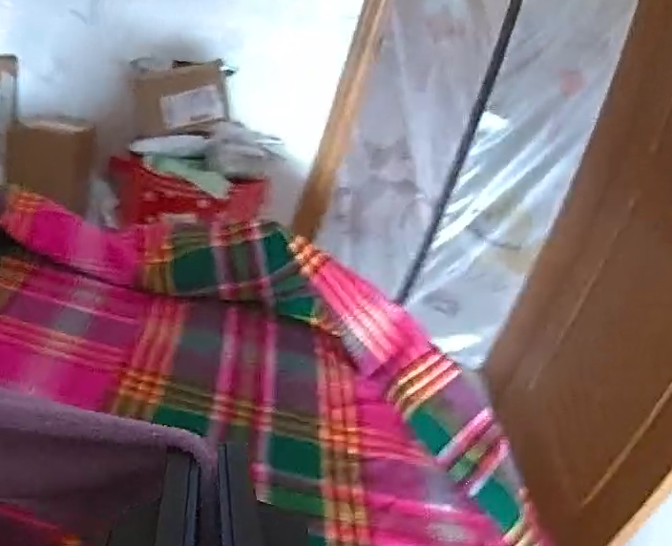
Question: Which is closer: the point at (262, 367), the point at (134, 81)?
Answer: point at (262, 367)

Question: Which of the point at (662, 355) or the point at (185, 391) is the shorter distance from the camera?
Answer: point at (185, 391)

Question: I'm wondering how far the point at (151, 187) is from the point at (134, 81). In centimetres, please. A rough figure will do.
Answer: 34

Question: Is the distance from the camera to the point at (151, 187) smaller than the distance from the camera to the point at (487, 165)? Return a boolean.
Answer: true

Question: From this vantage point, how far off is the point at (377, 18)? In centimetres, please. A rough figure will do.
Answer: 131

Question: Measure how far the point at (662, 355) and the point at (262, 367) are from each other. In centimetres, please. A rough figure will do.
Answer: 102

